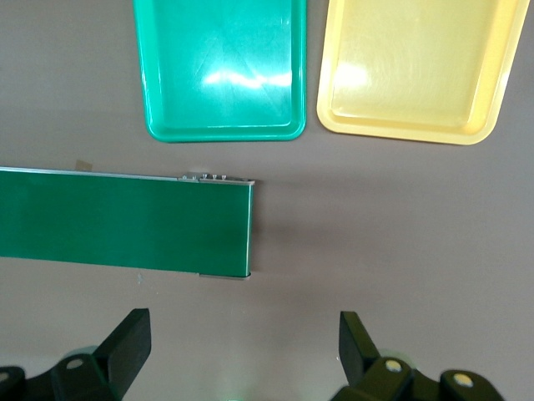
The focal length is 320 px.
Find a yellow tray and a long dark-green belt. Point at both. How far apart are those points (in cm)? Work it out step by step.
Yellow tray: at (416, 68), depth ≈ 48.4 cm
Long dark-green belt: at (126, 221), depth ≈ 50.3 cm
Gap in the image plane ≈ 50.3 cm
Depth gap = 50.3 − 48.4 = 1.9 cm
Distance = √(gap in the image plane² + depth gap²) = √(50.3² + 1.9²) = 50.3 cm
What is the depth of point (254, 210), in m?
0.56
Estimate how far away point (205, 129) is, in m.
0.53
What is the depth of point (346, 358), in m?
0.14
